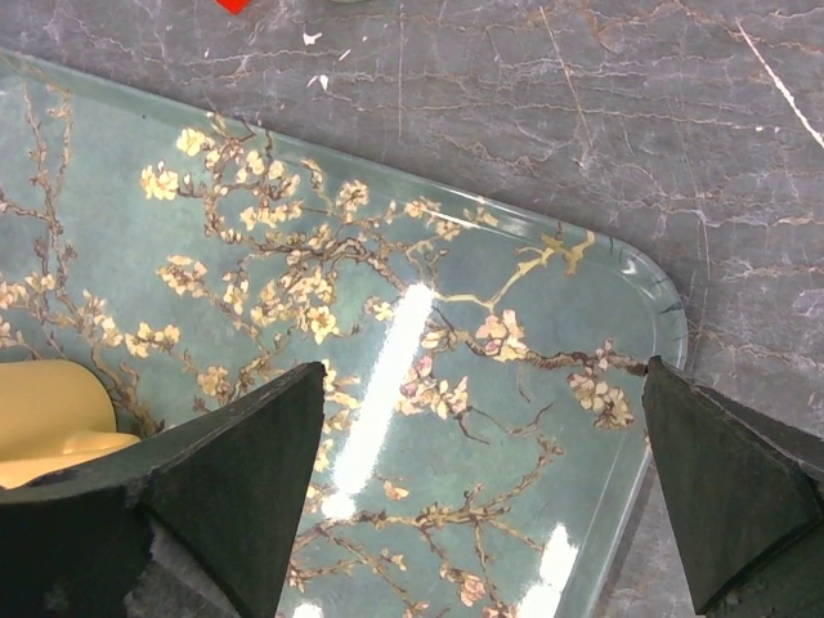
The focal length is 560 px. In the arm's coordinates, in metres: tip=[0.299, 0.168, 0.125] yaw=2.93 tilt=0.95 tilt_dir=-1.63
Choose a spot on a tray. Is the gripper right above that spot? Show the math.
Tray: pixel (186, 251)
Where the gripper would land: (537, 358)
Offset right in the image ≈ -0.190 m
Offset up in the image ≈ 0.056 m
Image right, in the arm's axes = (cos(yaw), sin(yaw)) = (cos(2.93), sin(2.93)) = (-0.978, 0.210)
Image up, in the arm's axes = (-sin(yaw), cos(yaw)) = (-0.210, -0.978)
Move = offset right × image right + offset up × image up = -0.190 × (-0.978, 0.210) + 0.056 × (-0.210, -0.978) = (0.174, -0.095) m
New position = tip + move = (0.299, 0.168) + (0.174, -0.095) = (0.473, 0.073) m
Length of the move = √(0.174² + (-0.095)²) = 0.198 m
Lined up (within 0.02 m)? 0.198 ≥ 0.02, so no
